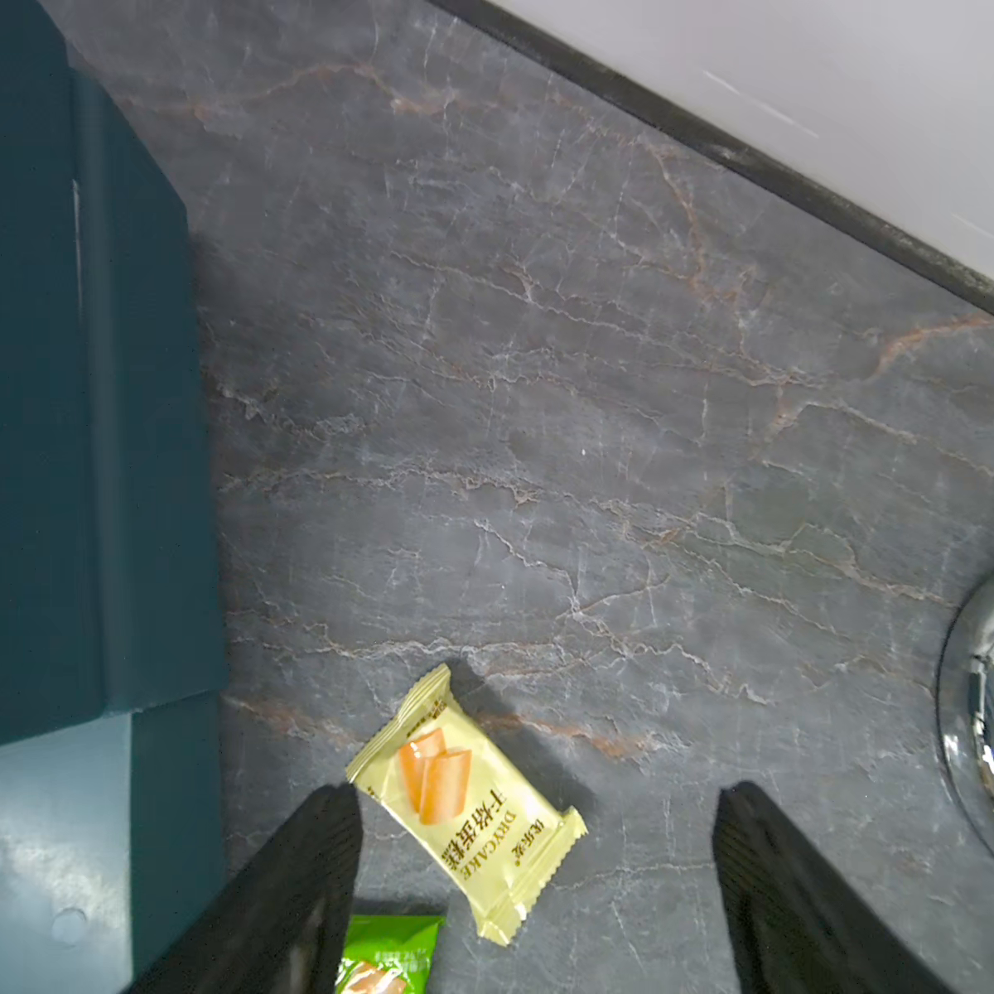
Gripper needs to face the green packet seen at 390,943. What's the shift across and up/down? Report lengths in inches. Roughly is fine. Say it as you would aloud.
two inches left, then six inches down

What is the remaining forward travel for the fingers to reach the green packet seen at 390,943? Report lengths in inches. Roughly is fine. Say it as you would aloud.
two inches

